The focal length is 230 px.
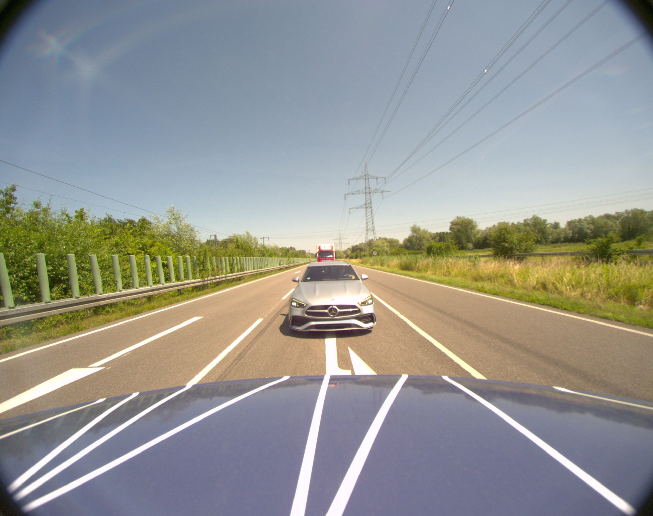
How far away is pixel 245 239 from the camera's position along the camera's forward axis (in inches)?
1295

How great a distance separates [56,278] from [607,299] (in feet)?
54.8

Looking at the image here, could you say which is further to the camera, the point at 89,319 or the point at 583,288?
the point at 583,288

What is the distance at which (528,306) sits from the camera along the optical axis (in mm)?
6865

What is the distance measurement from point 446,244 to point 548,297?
1108 inches

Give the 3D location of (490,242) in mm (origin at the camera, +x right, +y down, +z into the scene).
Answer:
(15729, -1749, 22201)

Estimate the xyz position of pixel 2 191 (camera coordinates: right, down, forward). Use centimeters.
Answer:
(-989, -211, 698)

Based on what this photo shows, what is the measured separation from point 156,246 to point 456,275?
723 inches

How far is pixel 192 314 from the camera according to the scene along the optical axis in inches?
297

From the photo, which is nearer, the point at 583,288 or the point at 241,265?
the point at 583,288

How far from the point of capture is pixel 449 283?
1197 centimetres

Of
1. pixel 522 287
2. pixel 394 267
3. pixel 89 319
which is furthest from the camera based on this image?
pixel 394 267

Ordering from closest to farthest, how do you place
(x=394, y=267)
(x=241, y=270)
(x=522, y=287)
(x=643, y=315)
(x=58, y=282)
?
(x=643, y=315), (x=58, y=282), (x=522, y=287), (x=241, y=270), (x=394, y=267)

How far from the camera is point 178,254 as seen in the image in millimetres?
15060

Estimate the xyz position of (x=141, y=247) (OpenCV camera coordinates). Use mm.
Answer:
(-10166, -739, 12507)

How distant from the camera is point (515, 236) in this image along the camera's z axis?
67.7ft

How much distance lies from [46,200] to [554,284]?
689 inches

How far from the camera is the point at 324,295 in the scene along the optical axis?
4.92 metres

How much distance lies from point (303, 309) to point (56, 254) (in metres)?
8.05

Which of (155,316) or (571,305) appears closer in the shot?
(571,305)

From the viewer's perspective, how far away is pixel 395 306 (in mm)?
7502

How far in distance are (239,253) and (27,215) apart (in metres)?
17.5

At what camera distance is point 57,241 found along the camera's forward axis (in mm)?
7615
